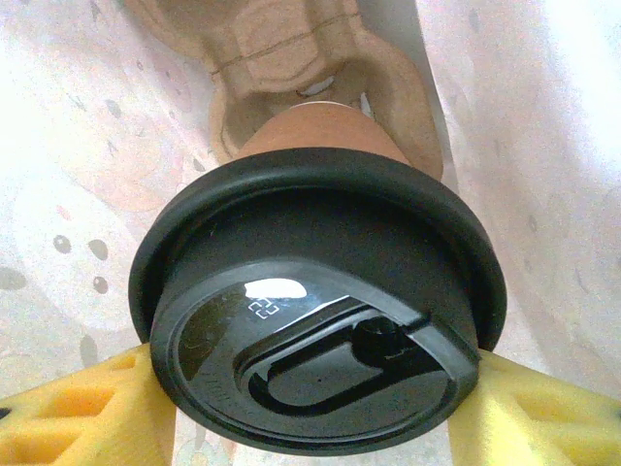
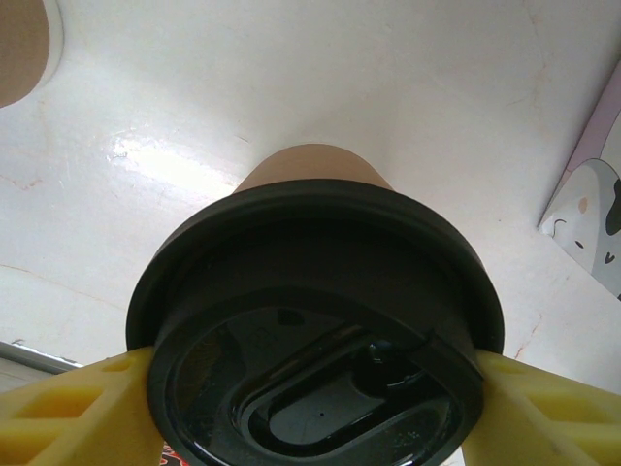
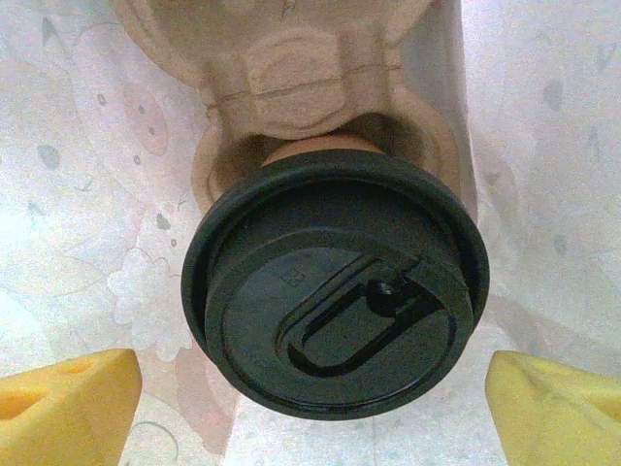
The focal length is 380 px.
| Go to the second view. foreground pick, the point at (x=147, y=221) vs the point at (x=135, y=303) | the point at (x=135, y=303) |
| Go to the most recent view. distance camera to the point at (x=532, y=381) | 77 millimeters |
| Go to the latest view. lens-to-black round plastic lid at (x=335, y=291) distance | 95 millimeters |
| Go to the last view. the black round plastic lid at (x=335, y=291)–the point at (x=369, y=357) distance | 26 millimeters |
